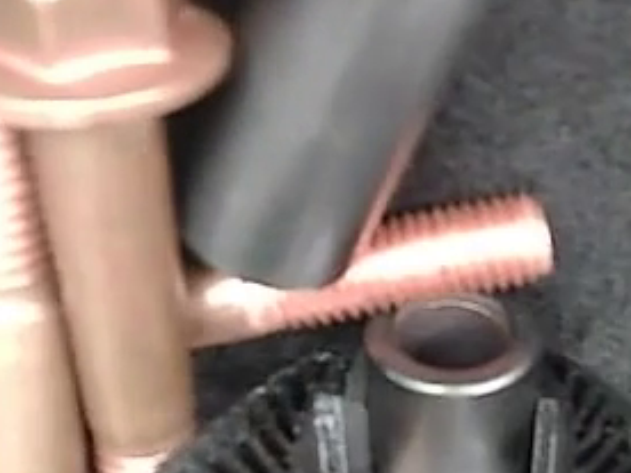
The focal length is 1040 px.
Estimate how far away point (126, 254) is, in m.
0.107
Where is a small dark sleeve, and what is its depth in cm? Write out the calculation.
Position in the image: (456, 453)
Edge pixels: (373, 455), (533, 446)
Apparent size = √((533 - 373)² + (455 - 446)²) = 160 px
True size ≈ 1.9 cm
Depth = focal length × true size / apparent size = 1040 × 1.9 / 160 = 12.3 cm
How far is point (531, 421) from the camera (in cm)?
12.4
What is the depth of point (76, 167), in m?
0.101
